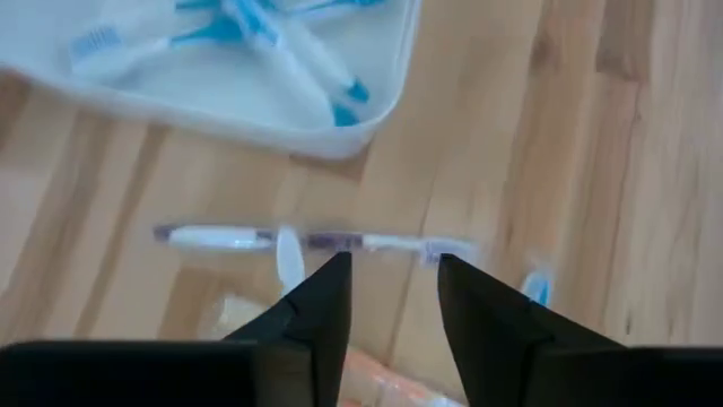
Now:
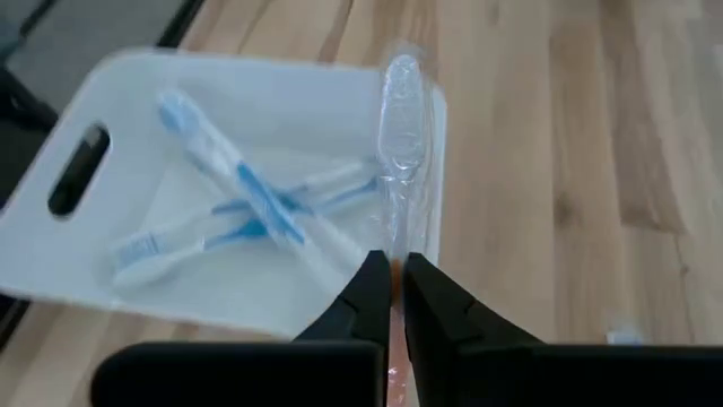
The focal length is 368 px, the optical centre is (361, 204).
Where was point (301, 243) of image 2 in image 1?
[273, 44]
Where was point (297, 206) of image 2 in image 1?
[272, 5]
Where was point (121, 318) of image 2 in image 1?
[87, 115]
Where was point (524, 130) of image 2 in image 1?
out of view
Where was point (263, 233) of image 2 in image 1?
[234, 32]
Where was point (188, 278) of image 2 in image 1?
[154, 79]
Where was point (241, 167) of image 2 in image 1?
out of view
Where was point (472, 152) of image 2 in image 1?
out of view
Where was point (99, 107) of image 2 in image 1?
out of view
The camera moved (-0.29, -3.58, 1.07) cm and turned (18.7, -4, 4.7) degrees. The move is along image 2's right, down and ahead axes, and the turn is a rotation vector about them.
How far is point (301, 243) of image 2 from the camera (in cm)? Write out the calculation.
In image 1: (273, 44)
Lens distortion: small
With the camera's turn undone = (273, 44) rotated by (-18.7, 4, -4.7) degrees = (299, 180)
Parallax in y = 180 − 243 = -63 px
Pixels from centre = 180 − 204 = -24 px
Depth = (focal length × move down − pixels from centre × move ahead) / parallax = (368 × (-3.58) − (-24) × 1.07) / (-63) = (-1317.44 − (-25.68)) / (-63) = -1291.76 / (-63) = 20.5 cm
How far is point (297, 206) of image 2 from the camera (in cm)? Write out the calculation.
In image 1: (272, 5)
Lens distortion: small
With the camera's turn undone = (272, 5) rotated by (-18.7, 4, -4.7) degrees = (297, 148)
Parallax in y = 148 − 206 = -58 px
Pixels from centre = 148 − 204 = -56 px
Depth = (focal length × move down − pixels from centre × move ahead) / parallax = (368 × (-3.58) − (-56) × 1.07) / (-58) = (-1317.44 − (-59.92)) / (-58) = -1257.52 / (-58) = 21.7 cm
